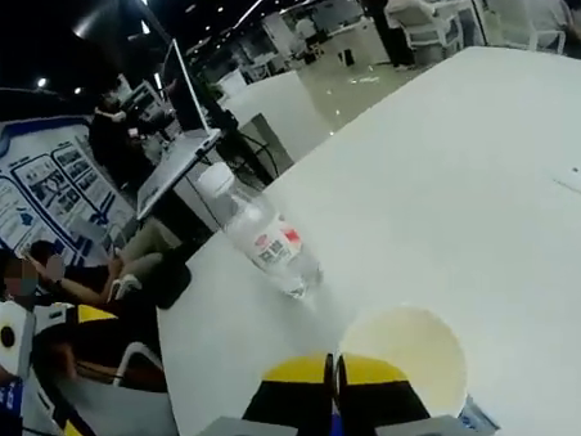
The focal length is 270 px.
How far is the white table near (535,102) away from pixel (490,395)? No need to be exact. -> 0.50 m
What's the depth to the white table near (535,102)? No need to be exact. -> 0.31 m
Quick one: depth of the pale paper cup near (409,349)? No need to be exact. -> 0.11 m
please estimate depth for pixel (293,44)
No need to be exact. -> 4.78 m
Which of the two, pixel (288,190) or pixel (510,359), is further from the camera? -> pixel (288,190)
